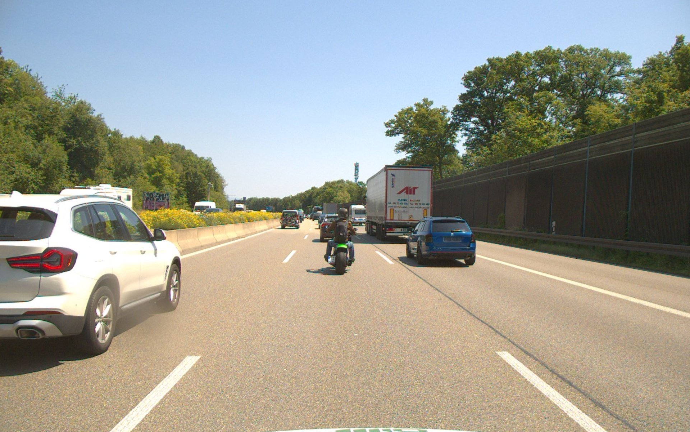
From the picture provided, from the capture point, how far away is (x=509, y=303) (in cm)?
1028

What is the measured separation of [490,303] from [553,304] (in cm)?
109

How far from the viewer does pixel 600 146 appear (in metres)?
25.6

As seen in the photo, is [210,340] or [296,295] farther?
[296,295]

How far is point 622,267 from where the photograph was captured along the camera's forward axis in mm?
17697

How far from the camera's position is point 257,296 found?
35.8 ft

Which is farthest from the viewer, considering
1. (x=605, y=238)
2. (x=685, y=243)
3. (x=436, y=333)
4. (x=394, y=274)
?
(x=605, y=238)

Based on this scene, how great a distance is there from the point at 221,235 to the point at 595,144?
63.3ft

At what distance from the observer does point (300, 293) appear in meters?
11.2

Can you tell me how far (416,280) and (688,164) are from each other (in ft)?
38.0

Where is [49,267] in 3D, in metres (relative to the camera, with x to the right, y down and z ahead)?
(-2.62, 0.44, 5.16)

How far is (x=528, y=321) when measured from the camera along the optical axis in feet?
28.1

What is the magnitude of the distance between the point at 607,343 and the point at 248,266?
11844 millimetres

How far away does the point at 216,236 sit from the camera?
3000 centimetres

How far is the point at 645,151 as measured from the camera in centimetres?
2175

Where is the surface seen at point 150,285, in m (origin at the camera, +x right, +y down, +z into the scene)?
(-2.62, 0.89, 7.85)

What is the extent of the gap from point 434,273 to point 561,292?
13.9 ft

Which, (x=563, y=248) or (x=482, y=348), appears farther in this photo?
(x=563, y=248)

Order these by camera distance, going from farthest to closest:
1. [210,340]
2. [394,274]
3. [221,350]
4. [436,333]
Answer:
[394,274]
[436,333]
[210,340]
[221,350]

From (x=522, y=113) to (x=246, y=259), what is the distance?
6093 cm

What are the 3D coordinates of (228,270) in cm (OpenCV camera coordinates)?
(-317, 140, 1584)

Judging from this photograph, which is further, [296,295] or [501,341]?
[296,295]

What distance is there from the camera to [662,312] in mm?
9425
